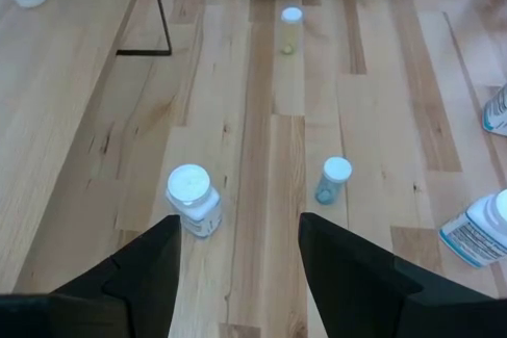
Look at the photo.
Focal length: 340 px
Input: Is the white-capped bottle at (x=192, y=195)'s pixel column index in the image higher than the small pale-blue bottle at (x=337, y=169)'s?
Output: No.
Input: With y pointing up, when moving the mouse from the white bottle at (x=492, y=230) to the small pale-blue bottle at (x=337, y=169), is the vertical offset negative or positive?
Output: Positive.
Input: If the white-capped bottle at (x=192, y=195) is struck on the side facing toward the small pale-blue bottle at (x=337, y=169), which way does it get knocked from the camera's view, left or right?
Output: Left.
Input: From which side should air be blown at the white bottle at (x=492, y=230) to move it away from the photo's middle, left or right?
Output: Left.
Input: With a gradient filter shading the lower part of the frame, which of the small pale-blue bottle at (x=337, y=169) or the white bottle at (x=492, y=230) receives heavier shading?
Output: The white bottle.
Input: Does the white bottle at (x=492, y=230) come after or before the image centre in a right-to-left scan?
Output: Before.
